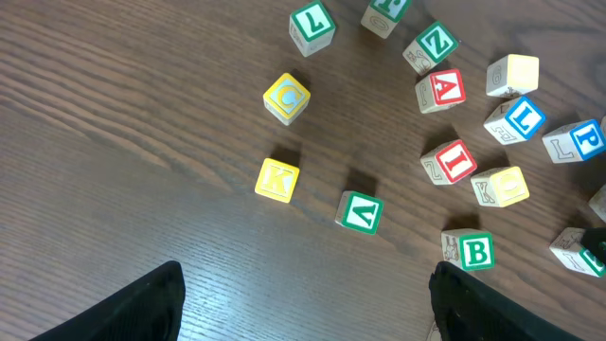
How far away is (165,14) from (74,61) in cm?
9.1

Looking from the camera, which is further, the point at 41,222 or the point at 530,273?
the point at 530,273

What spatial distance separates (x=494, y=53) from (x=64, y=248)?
44.2 cm

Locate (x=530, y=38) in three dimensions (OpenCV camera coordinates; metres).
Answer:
(0.231, -0.136, 0.312)

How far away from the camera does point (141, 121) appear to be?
27.5cm

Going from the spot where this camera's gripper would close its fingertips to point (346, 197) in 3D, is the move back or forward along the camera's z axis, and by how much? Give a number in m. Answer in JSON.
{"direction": "forward", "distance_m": 0.173}

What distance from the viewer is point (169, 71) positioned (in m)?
0.280

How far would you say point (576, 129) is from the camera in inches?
10.88

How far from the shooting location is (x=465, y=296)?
7.2cm

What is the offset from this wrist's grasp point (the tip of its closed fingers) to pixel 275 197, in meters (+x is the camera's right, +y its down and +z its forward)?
(-0.024, -0.012, 0.157)

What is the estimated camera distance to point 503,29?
310mm

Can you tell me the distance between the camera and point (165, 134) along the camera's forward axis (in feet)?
0.905

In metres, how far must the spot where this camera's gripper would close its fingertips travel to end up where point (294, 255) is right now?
0.189

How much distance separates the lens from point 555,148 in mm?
295

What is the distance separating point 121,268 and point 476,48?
15.51 inches

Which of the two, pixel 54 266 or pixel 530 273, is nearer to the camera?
pixel 54 266

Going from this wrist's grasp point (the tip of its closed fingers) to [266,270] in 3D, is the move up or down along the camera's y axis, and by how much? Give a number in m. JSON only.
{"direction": "down", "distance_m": 0.056}

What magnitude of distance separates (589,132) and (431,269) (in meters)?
0.190

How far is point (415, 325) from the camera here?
28.4 cm

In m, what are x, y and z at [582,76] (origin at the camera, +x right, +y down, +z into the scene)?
(0.286, -0.097, 0.314)

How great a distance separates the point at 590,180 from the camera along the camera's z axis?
0.307 meters

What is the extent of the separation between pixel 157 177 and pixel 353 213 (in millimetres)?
175

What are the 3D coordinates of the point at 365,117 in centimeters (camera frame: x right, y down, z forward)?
(5.7, -5.0, 29.2)

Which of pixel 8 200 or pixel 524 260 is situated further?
pixel 524 260

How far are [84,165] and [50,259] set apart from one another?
85mm
